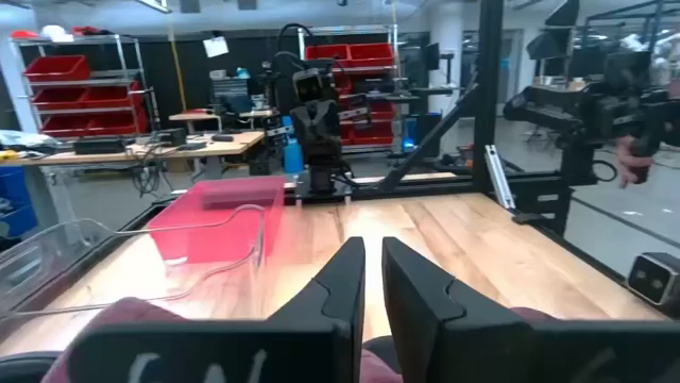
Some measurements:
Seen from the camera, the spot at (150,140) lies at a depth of 2.2 meters.
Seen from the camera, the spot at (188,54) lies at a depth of 5.0 meters.
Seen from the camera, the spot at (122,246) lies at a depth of 0.6 meters.
